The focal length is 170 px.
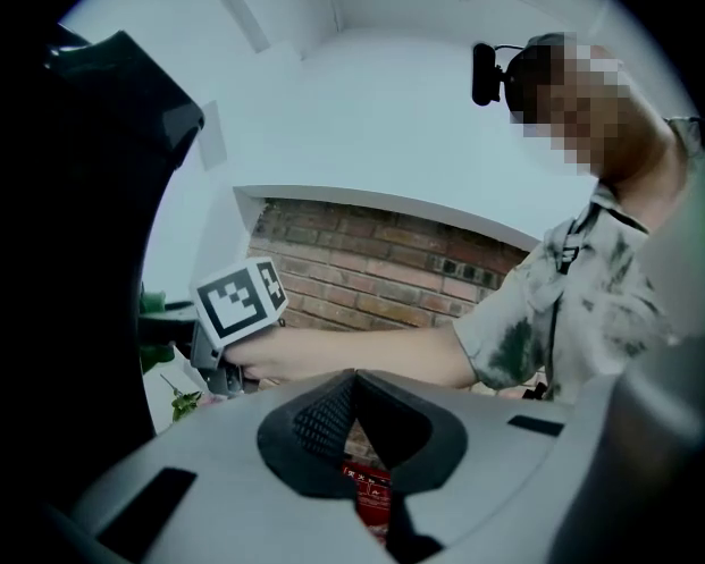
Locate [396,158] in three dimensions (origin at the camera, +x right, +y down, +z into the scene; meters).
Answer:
(0.113, -0.318, 0.377)

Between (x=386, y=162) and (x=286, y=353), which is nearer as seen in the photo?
(x=286, y=353)

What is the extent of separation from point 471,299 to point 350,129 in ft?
1.974

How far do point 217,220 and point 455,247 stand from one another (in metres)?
0.802

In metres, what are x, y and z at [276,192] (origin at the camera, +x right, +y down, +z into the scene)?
(-0.249, -0.295, 0.501)

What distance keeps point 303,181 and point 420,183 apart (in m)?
0.313

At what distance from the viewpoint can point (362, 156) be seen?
0.393 meters

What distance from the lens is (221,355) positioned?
14.6cm

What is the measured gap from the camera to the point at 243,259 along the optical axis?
0.624 meters

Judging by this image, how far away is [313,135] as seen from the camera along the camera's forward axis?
1.303 feet

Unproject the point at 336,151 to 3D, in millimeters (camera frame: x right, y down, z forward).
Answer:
(-44, -356, 402)

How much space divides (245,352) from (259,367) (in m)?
0.028

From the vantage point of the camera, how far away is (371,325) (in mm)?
521

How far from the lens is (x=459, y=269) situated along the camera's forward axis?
48.4cm

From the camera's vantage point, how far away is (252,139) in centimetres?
41.7

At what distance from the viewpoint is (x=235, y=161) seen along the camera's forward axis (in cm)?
45.6

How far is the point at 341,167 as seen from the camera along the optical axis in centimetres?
40.8

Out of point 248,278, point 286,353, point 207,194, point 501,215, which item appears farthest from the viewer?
point 207,194

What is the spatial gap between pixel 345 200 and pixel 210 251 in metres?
0.490

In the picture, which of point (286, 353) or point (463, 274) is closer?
point (286, 353)

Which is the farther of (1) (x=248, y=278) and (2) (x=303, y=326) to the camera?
(2) (x=303, y=326)

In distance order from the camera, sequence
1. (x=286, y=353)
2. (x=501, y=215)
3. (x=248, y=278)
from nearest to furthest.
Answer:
1. (x=248, y=278)
2. (x=286, y=353)
3. (x=501, y=215)

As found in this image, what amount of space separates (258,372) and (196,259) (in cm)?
52.7
